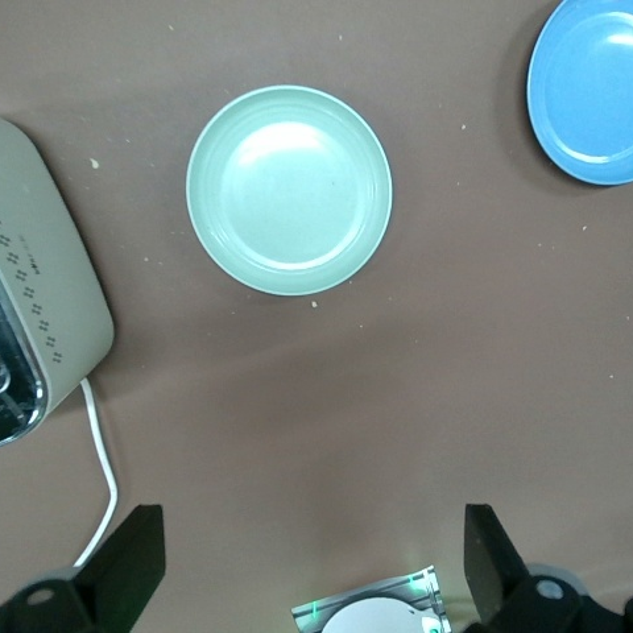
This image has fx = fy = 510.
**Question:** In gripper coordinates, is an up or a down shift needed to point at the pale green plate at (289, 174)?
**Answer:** Up.

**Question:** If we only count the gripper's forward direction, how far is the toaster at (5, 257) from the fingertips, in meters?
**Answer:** About 0.203 m.

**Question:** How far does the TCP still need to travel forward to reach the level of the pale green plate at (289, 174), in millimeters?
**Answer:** About 362 mm.

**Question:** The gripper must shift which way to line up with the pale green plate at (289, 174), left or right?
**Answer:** Left.

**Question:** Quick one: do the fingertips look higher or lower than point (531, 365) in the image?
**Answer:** Lower.

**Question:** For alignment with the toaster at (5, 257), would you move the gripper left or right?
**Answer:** Left.

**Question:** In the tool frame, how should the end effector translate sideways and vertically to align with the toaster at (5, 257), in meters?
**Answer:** 0.233 m to the left, 0.090 m up.

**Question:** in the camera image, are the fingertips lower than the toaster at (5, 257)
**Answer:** Yes.

